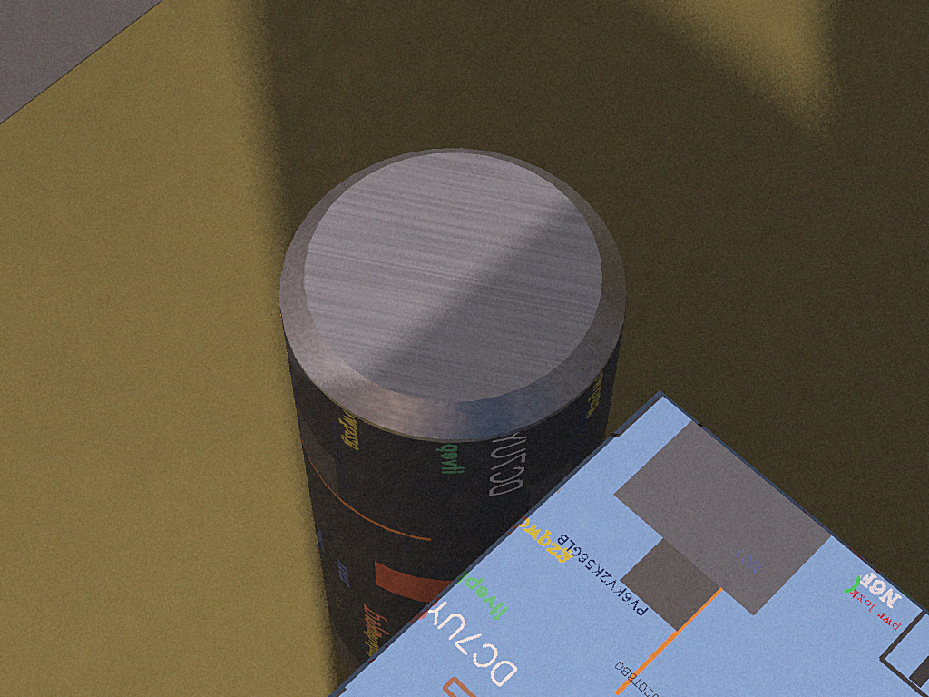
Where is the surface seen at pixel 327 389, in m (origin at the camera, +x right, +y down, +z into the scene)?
(-0.020, 0.006, 0.250)

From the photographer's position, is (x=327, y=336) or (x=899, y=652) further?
(x=327, y=336)

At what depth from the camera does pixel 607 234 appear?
26.4 cm

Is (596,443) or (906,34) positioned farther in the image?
(906,34)

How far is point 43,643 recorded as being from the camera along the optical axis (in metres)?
0.367

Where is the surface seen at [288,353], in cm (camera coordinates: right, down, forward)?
(-2.7, 0.1, 26.0)

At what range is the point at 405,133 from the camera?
439 mm

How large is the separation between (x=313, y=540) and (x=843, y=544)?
19.9cm

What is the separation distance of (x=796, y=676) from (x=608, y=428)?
0.675ft

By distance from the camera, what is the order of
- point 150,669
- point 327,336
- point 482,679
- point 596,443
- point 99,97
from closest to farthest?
point 482,679 → point 327,336 → point 596,443 → point 150,669 → point 99,97

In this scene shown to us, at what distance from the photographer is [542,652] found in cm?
19.1

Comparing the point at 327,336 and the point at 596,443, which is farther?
the point at 596,443

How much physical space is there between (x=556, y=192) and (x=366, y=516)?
0.202ft

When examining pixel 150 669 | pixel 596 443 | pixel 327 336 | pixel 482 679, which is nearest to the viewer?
pixel 482 679

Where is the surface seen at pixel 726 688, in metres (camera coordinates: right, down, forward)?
(0.029, 0.038, 0.189)

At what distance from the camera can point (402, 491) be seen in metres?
0.263

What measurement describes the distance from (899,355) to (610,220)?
0.078 metres

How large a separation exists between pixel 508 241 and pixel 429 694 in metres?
0.090

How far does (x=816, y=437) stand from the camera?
394mm

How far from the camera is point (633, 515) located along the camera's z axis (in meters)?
0.200

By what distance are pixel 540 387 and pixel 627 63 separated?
0.729 ft

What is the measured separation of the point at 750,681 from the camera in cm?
19.0

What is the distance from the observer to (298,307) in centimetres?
25.5
